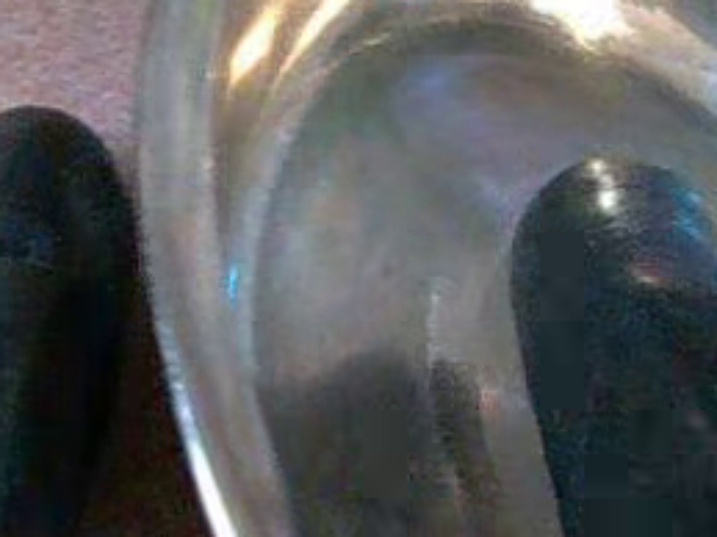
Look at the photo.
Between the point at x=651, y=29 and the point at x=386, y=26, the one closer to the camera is the point at x=386, y=26.
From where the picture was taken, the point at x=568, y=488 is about 8.8 centimeters away.
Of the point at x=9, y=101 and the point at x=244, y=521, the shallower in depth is the point at x=244, y=521.
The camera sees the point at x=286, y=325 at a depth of 11.7 centimeters.
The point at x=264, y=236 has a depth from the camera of 12.1 centimeters.
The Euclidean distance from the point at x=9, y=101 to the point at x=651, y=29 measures 10.1 centimeters.
